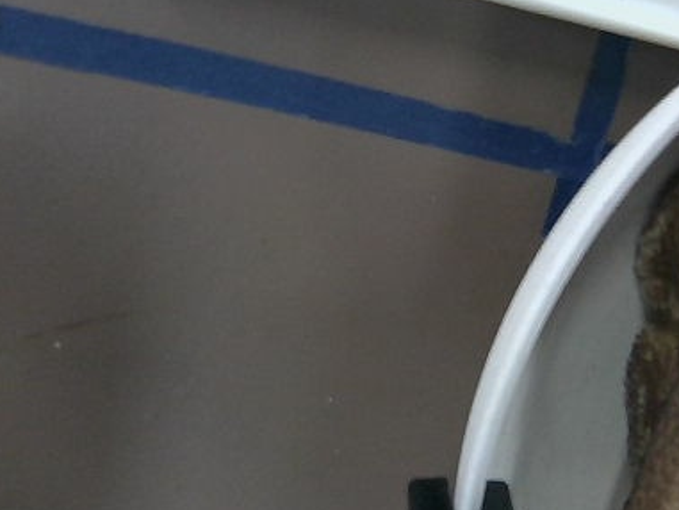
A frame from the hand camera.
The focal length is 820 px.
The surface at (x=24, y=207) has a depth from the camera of 194 mm.
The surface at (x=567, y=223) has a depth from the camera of 150 mm.
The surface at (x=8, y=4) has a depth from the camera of 181 mm.
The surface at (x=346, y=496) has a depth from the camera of 229 mm.
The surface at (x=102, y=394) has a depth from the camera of 209 mm.
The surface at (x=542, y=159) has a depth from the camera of 212 mm.
